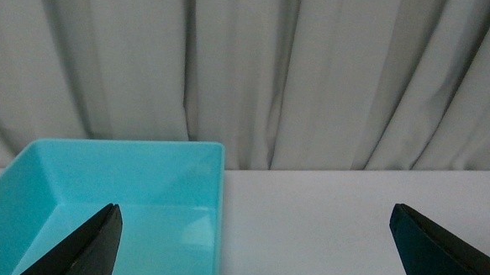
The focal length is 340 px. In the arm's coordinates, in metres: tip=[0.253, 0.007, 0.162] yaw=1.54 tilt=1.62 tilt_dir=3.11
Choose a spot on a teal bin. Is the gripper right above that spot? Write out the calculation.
Teal bin: pixel (165, 185)
Spot straight below the gripper: below the image
Gap right in the image ≈ -0.077 m
Gap up in the image ≈ 0.282 m
Image right, in the arm's axes = (cos(yaw), sin(yaw)) = (cos(1.54), sin(1.54)) = (0.031, 1.000)
Image up, in the arm's axes = (-sin(yaw), cos(yaw)) = (-1.000, 0.031)
Move = gap right × image right + gap up × image up = -0.077 × (0.031, 1.000) + 0.282 × (-1.000, 0.031) = (-0.284, -0.068) m
Target = tip + move = (0.253, 0.007) + (-0.284, -0.068) = (-0.031, -0.061) m
Distance to move = √((-0.284)² + (-0.068)²) = 0.292 m
Lined up (within 0.02 m)? 0.292 ≥ 0.02, so no
